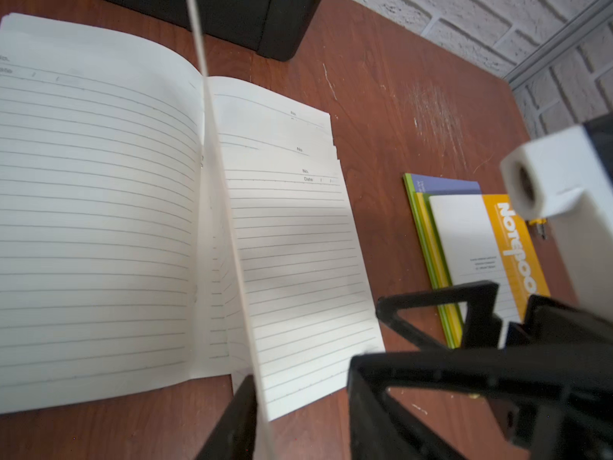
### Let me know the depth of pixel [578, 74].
Roughly 54.5 centimeters.

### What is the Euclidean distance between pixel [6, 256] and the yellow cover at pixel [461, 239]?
Roughly 39.1 centimeters.

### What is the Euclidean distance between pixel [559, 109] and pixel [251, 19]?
Roughly 68.3 centimeters.

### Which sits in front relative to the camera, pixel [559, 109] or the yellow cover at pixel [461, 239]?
The yellow cover at pixel [461, 239].

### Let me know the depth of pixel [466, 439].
Roughly 24.3 centimeters.

